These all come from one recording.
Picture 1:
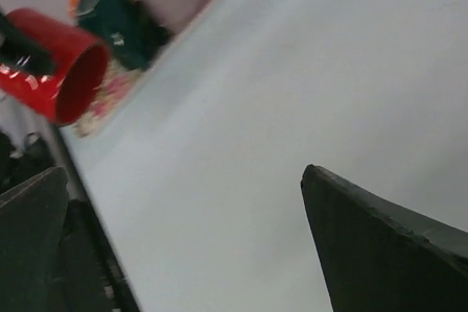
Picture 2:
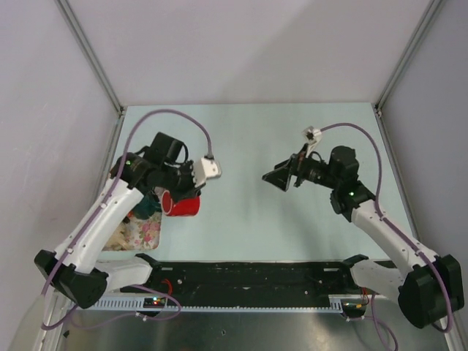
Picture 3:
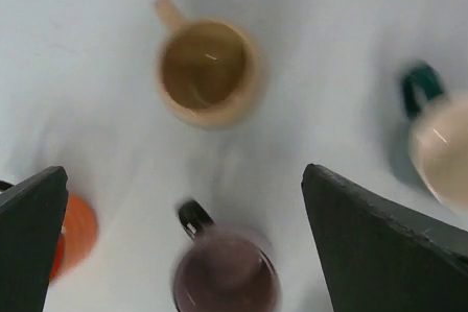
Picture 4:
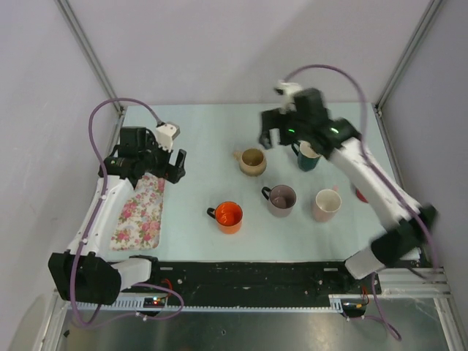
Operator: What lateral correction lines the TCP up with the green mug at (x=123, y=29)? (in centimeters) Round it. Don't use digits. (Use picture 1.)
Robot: Left by eight centimetres
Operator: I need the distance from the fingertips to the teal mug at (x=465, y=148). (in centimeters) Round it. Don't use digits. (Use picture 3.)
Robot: Twenty-eight centimetres
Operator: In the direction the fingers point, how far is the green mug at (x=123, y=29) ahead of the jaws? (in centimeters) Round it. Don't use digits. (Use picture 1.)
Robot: Thirty-seven centimetres
